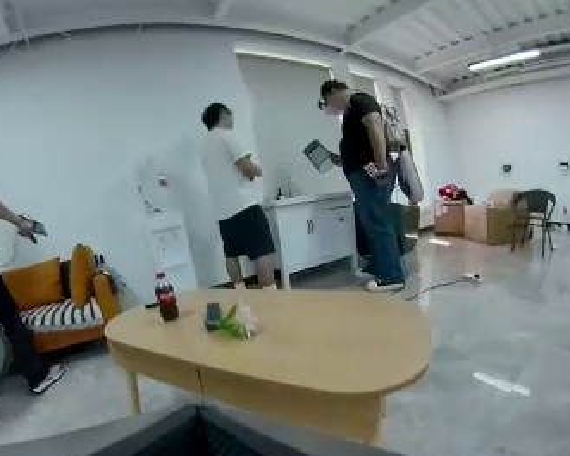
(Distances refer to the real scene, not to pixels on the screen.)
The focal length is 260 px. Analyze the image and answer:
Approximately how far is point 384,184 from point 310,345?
5.779 ft

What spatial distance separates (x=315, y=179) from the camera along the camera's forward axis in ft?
11.058

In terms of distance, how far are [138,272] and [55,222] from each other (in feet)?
2.713

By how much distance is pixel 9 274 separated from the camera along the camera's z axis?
1.166m

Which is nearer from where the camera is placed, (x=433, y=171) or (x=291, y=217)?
(x=291, y=217)

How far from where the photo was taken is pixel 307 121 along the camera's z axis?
3.367 meters

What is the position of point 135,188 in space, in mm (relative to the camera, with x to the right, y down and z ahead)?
(-1243, -387, 2003)

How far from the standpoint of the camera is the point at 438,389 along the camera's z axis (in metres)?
0.933

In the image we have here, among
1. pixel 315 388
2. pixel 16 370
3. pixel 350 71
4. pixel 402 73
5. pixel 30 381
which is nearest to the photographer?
pixel 315 388

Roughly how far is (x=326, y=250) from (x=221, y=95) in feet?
6.081

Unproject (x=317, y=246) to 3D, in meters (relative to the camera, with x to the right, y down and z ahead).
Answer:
(0.309, 0.173, 2.532)

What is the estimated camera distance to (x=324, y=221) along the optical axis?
2589mm

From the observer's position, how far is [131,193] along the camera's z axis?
1984 millimetres

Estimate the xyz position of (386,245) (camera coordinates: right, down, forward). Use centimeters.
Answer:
(80.7, 11.8, 213.0)

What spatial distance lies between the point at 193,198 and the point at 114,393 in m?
1.783

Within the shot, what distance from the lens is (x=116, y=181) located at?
6.261ft

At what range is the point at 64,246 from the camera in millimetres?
1607

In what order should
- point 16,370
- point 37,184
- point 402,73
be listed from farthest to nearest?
point 402,73 → point 37,184 → point 16,370

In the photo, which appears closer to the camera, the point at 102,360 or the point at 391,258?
the point at 102,360

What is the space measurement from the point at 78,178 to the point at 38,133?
0.534m

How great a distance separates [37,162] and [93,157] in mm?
482

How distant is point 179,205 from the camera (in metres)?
2.132
